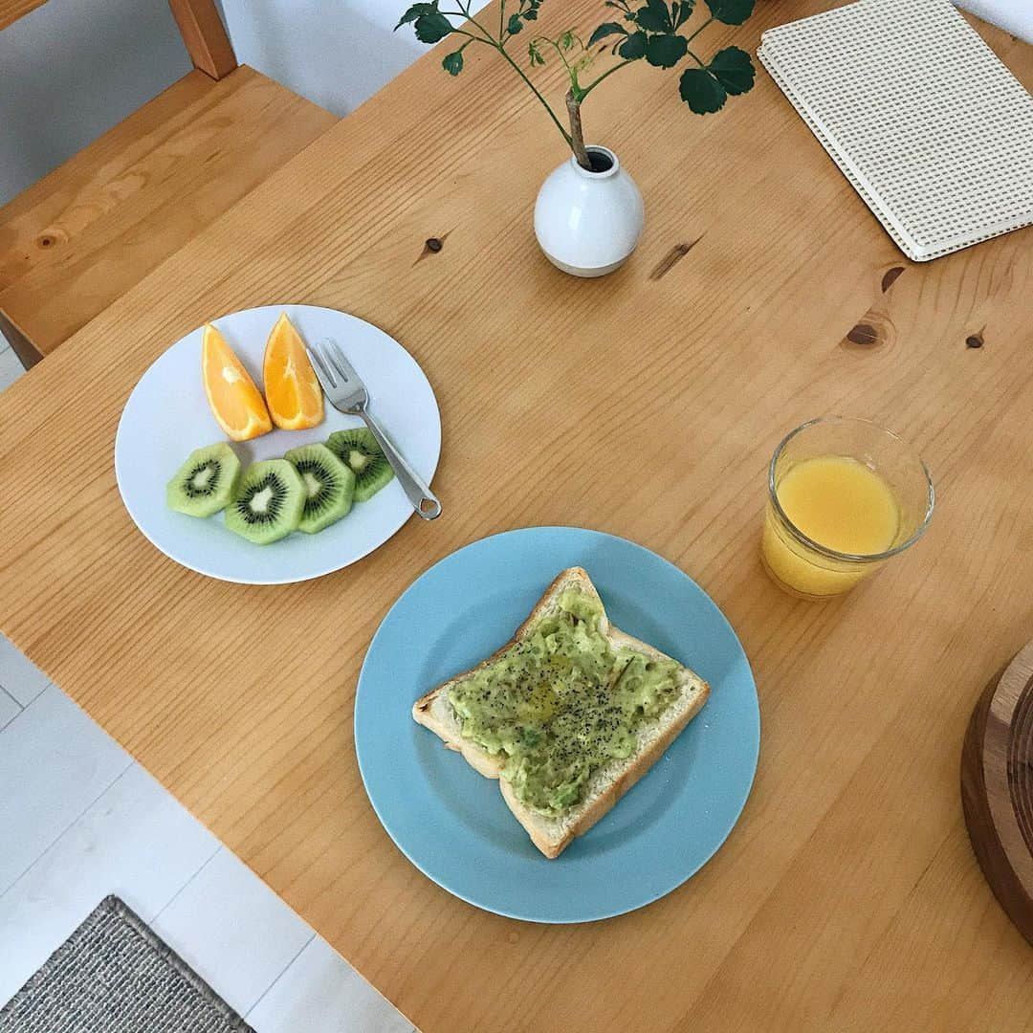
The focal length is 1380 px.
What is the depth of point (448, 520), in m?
0.814
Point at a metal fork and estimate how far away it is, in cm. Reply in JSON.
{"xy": [359, 405], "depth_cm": 82.8}
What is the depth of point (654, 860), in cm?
71.5
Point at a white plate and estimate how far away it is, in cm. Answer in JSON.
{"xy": [192, 426], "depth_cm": 82.5}
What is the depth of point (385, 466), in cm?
81.0
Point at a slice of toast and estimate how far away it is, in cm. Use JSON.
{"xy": [603, 776], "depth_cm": 73.2}
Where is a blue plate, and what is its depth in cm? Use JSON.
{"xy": [476, 805], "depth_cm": 73.4}
